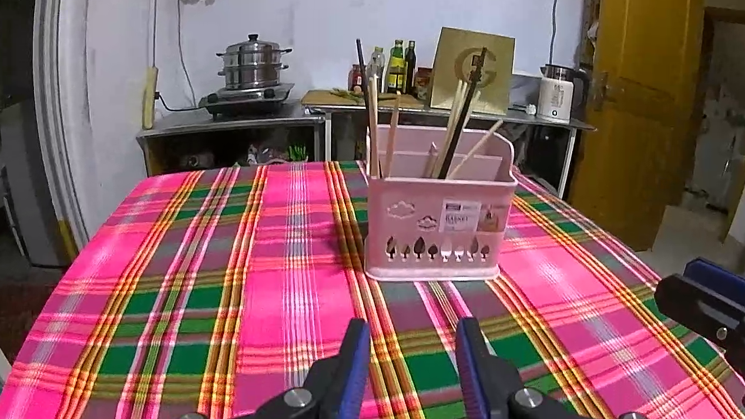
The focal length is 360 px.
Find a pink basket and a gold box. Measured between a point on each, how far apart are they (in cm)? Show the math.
Pink basket: at (427, 227), depth ~ 35.2 cm
Gold box: at (456, 50), depth ~ 116.9 cm
Offset in the image plane ~ 67.1 cm
Depth offset = 116.9 - 35.2 = 81.7 cm
Distance = sqrt(offset in the image plane**2 + depth offset**2) = sqrt(67.1**2 + 81.7**2) = 105.7 cm
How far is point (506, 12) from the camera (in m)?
1.500
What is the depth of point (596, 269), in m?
0.412
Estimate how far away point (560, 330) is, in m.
0.316
